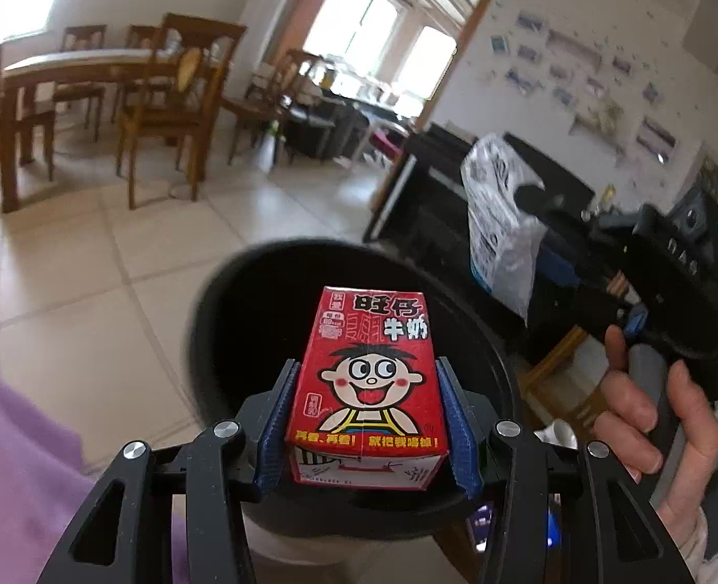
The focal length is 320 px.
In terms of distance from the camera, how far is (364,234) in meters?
2.048

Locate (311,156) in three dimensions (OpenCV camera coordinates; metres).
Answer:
(-0.465, -1.326, 2.923)

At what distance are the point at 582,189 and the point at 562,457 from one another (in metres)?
1.823

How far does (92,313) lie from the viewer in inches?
33.12

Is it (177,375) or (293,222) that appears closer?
(177,375)

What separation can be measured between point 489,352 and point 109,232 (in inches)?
62.29

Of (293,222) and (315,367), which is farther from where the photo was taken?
(293,222)

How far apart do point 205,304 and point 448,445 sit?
7.03 inches

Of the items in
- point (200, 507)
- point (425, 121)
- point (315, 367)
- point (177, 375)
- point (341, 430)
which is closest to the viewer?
point (200, 507)

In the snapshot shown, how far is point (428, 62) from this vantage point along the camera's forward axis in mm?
3486

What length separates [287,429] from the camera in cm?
9.3

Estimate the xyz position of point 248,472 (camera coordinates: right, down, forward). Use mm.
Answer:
(-27, 44, 66)

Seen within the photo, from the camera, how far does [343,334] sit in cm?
13.0

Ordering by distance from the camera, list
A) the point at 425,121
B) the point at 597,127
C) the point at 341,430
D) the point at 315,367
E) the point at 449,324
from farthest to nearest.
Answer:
the point at 425,121, the point at 597,127, the point at 449,324, the point at 315,367, the point at 341,430

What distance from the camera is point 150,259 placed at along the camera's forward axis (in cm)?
115.4

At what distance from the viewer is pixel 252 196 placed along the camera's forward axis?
75.28 inches

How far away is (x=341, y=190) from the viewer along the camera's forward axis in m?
2.584

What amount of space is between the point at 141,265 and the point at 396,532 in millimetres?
1369

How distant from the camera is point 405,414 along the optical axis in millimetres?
100

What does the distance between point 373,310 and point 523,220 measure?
0.100m

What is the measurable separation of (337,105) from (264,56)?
113.7 cm

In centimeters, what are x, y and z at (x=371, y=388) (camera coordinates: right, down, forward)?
(0.4, 3.4, 10.8)

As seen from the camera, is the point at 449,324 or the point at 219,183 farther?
the point at 219,183
